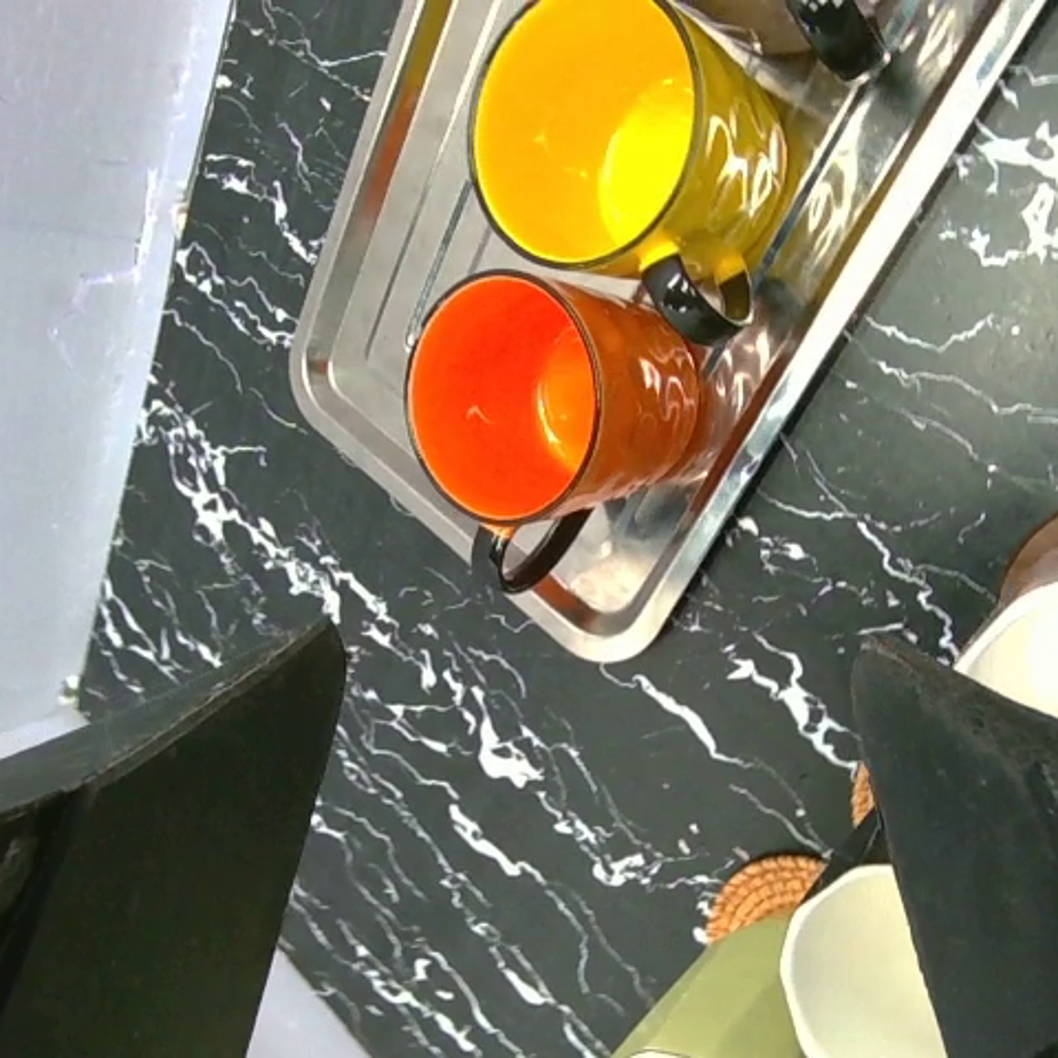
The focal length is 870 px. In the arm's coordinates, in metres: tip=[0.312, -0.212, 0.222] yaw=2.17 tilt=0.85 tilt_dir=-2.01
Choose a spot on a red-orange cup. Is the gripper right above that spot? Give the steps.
Red-orange cup: at (554, 391)
Going straight down, the gripper lands at: (884, 506)
Offset right in the image ≈ -0.136 m
Offset up in the image ≈ 0.042 m
Image right, in the arm's axes = (cos(yaw), sin(yaw)) = (cos(2.17), sin(2.17)) = (-0.564, 0.826)
Image up, in the arm's axes = (-sin(yaw), cos(yaw)) = (-0.826, -0.564)
Move = offset right * image right + offset up * image up = -0.136 * (-0.564, 0.826) + 0.042 * (-0.826, -0.564) = (0.042, -0.136) m
Target = tip + move = (0.312, -0.212) + (0.042, -0.136) = (0.354, -0.348) m
Length of the move = sqrt(0.042^2 + (-0.136)^2) = 0.142 m
Lined up (within 0.02 m)? 0.142 >= 0.02, so no
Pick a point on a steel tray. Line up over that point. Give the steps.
Steel tray: at (876, 142)
Going straight down, the gripper lands at: (884, 506)
Offset right in the image ≈ -0.009 m
Offset up in the image ≈ 0.131 m
Image right, in the arm's axes = (cos(yaw), sin(yaw)) = (cos(2.17), sin(2.17)) = (-0.564, 0.826)
Image up, in the arm's axes = (-sin(yaw), cos(yaw)) = (-0.826, -0.564)
Move = offset right * image right + offset up * image up = -0.009 * (-0.564, 0.826) + 0.131 * (-0.826, -0.564) = (-0.103, -0.081) m
Target = tip + move = (0.312, -0.212) + (-0.103, -0.081) = (0.209, -0.293) m
Length of the move = sqrt((-0.103)^2 + (-0.081)^2) = 0.131 m
Already lined up (within 0.02 m)? 0.131 >= 0.02, so no
